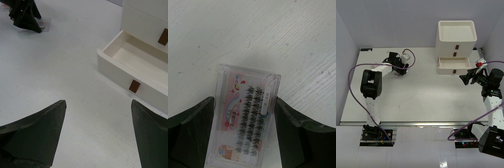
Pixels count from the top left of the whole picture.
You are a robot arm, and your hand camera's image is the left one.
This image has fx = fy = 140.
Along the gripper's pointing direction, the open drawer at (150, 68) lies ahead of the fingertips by 23 cm.
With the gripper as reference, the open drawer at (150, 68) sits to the right.
